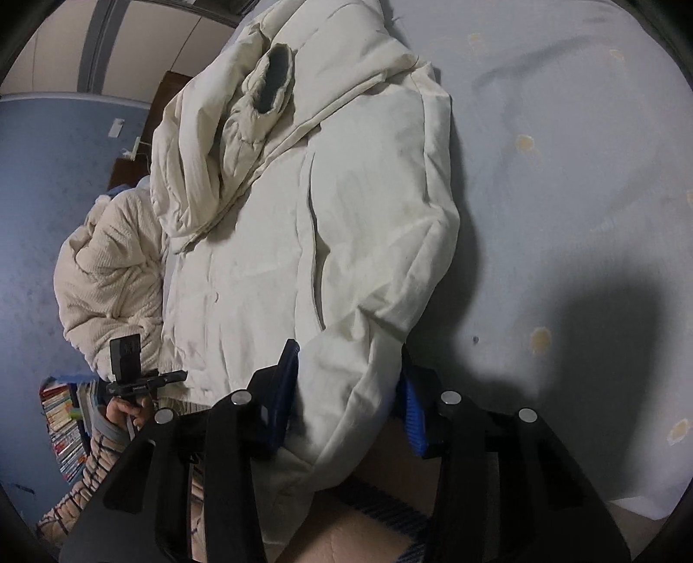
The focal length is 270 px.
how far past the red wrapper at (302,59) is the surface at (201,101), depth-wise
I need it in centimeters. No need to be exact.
not in frame
Now find how far the jacket at (312,225) is from the surface at (374,290). I need it in centimeters. No need to be exact.
6 cm
